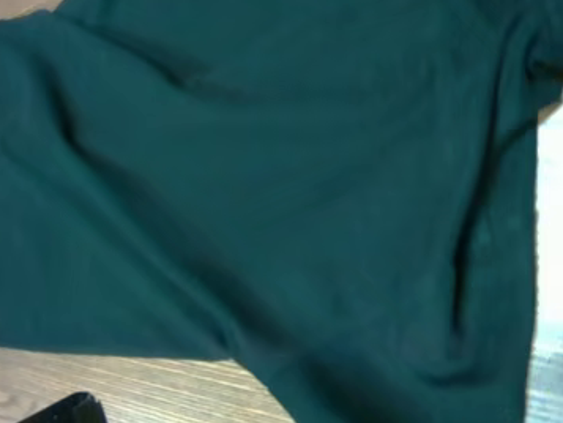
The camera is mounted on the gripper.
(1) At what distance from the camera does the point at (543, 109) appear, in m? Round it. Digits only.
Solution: 0.24
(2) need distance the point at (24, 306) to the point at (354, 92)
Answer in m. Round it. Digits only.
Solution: 0.38
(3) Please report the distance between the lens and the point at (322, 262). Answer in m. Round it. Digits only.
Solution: 0.30
